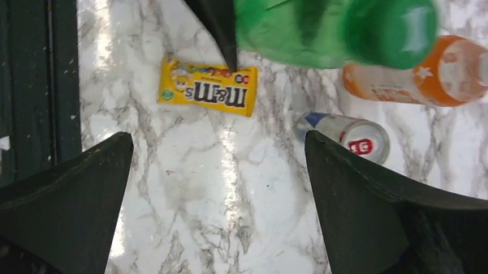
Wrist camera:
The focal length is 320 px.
> Once the picture is rotated 180 degrees, which would have the larger top-origin y pixel value, the drink can at 360,135 or the dark green cap at 391,25?
the dark green cap
> If the drink can at 360,135 were in the middle of the frame, which direction, right or left, would the camera turn to put the orange bottle at 451,79 there instead?
right
> Approaching the drink can at 360,135 to sweep it apart from the orange bottle at 451,79: come at it from the left or right, in camera terms?
right
> If a lamp at the camera lit two equally pale objects, which would get more light, the drink can at 360,135 or the dark green cap at 391,25?
the dark green cap
> After trading the spots of the green bottle at 308,13 and the dark green cap at 391,25, which way would the dark green cap at 391,25 have moved in the picture, right or left?
left
> In a camera frame with z pointing forward, is the z-offset from the dark green cap at 391,25 to the drink can at 360,135 negative or positive?
positive
